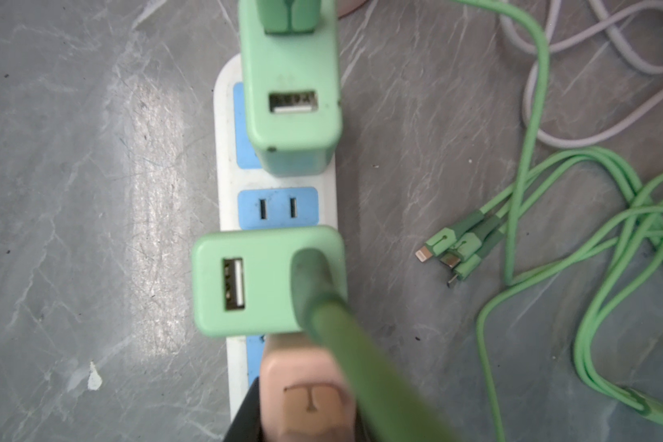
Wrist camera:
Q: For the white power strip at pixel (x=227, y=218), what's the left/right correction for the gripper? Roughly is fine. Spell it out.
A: left three centimetres
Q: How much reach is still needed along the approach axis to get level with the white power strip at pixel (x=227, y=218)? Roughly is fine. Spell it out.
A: three centimetres
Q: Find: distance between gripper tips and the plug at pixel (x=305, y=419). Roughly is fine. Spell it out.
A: three centimetres
